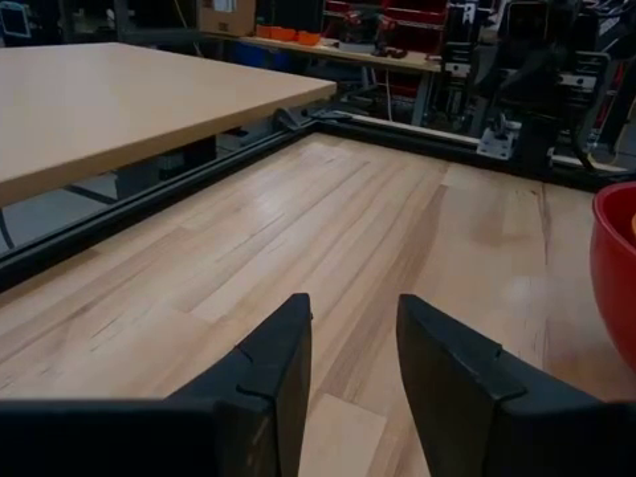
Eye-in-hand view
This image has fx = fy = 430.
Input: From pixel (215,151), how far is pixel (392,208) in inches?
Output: 12.4 inches
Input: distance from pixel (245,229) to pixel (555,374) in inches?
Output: 11.9 inches
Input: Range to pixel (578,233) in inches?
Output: 20.2 inches
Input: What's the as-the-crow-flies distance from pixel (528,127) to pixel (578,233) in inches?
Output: 8.7 inches
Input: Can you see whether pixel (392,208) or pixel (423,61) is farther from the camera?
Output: pixel (423,61)
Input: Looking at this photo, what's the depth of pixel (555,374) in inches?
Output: 11.9 inches
